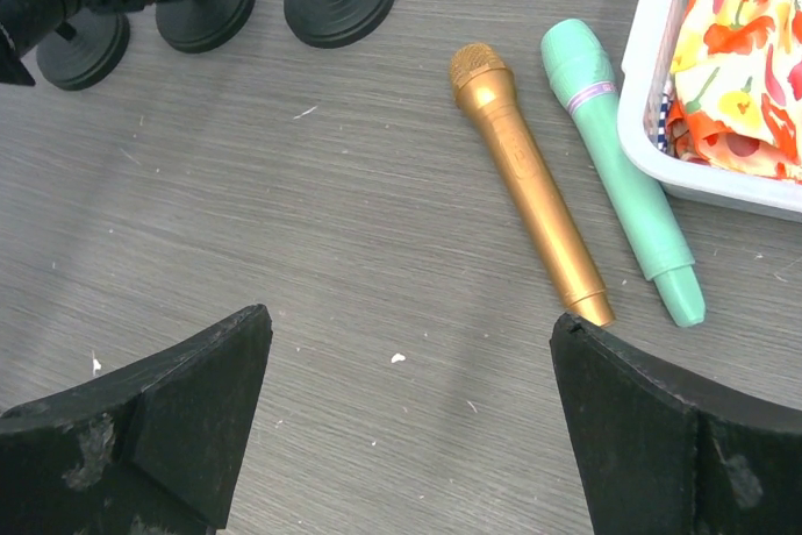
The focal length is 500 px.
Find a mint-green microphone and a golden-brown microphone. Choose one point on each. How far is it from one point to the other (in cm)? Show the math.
Mint-green microphone: at (577, 61), depth ≈ 35.8 cm
Golden-brown microphone: at (484, 90), depth ≈ 37.1 cm
Offset in the image plane ≈ 6.7 cm
Depth offset = 37.1 − 35.8 = 1.3 cm
Distance = √(offset in the image plane² + depth offset²) = √(6.7² + 1.3²) = 6.8 cm
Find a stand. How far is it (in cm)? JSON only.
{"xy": [336, 6], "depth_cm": 46.2}
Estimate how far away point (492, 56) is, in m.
0.377
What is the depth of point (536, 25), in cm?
42.2
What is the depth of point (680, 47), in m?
0.302
